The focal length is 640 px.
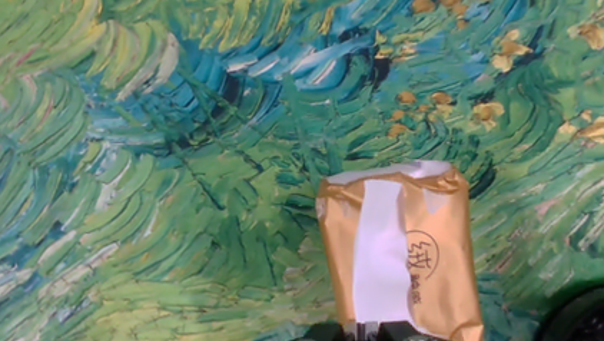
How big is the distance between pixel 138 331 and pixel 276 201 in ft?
0.429

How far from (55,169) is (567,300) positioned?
361mm

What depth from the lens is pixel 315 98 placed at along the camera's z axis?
45.3cm

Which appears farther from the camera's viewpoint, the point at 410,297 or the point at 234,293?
the point at 234,293

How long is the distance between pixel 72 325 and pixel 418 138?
0.270 m

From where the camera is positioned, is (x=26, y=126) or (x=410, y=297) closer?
(x=410, y=297)

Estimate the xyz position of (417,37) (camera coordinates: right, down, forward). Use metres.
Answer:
(0.080, -0.093, 0.446)

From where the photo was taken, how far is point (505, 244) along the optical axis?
445 millimetres

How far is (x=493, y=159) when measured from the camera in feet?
1.459

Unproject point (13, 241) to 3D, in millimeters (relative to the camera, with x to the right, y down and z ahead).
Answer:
(-196, 48, 465)

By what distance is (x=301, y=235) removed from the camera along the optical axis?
45.4 cm

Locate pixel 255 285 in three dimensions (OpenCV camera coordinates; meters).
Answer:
(-0.032, 0.080, 0.456)

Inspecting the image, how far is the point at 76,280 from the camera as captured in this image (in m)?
0.463

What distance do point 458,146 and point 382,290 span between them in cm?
13.4

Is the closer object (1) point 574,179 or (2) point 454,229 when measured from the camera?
(2) point 454,229

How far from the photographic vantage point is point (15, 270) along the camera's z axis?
0.465 m

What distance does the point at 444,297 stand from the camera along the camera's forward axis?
0.394 meters

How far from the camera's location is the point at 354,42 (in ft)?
1.474

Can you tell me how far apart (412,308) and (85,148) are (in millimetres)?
248

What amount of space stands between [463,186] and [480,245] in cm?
6.5

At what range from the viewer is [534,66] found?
0.442 metres
